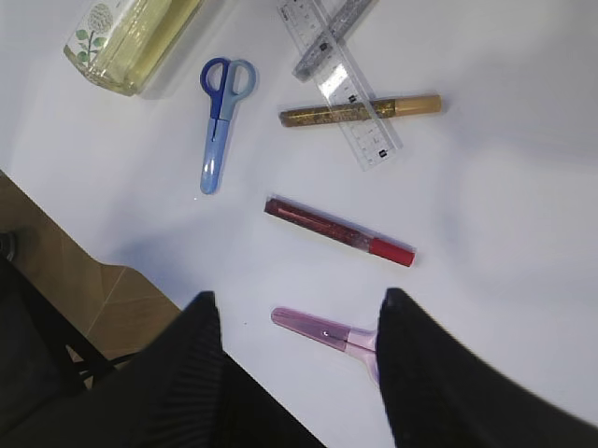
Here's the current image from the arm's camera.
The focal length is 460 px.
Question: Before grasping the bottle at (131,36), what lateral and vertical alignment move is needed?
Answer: 13.9 cm to the left / 4.1 cm up

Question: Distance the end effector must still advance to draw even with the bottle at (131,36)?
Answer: 33.8 cm

